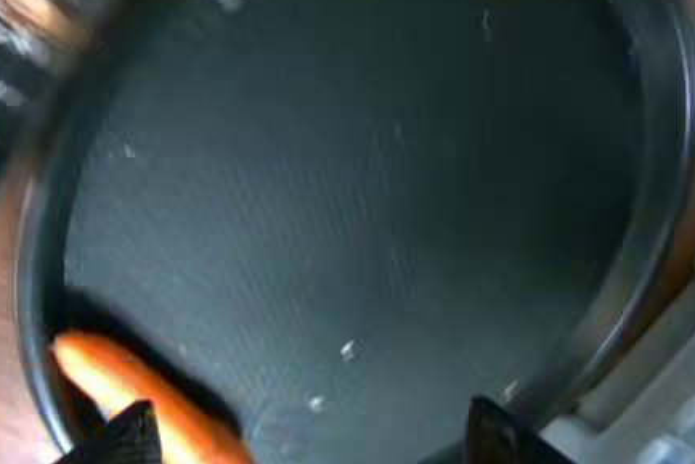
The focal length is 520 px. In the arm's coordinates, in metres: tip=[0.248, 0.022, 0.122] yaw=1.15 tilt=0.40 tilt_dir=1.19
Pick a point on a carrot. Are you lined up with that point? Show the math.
Carrot: at (206, 456)
Where the gripper would land: (181, 193)
Gap right in the picture ~ -0.005 m, after correcting for the viewing angle (in raw pixels, the point is right of the landing spot)
Gap up in the picture ~ -0.114 m
Picture right, in the arm's axes = (cos(yaw), sin(yaw)) = (cos(1.15), sin(1.15)) = (0.408, 0.913)
Picture up, in the arm's axes = (-sin(yaw), cos(yaw)) = (-0.913, 0.408)
Move = gap right * picture right + gap up * picture up = -0.005 * (0.408, 0.913) + (-0.114) * (-0.913, 0.408) = (0.102, -0.051) m
Goal = tip + move = (0.248, 0.022) + (0.102, -0.051) = (0.350, -0.029) m
Distance to move = sqrt(0.102**2 + (-0.051)**2) = 0.114 m
Lined up (within 0.02 m)? 0.114 >= 0.02, so no
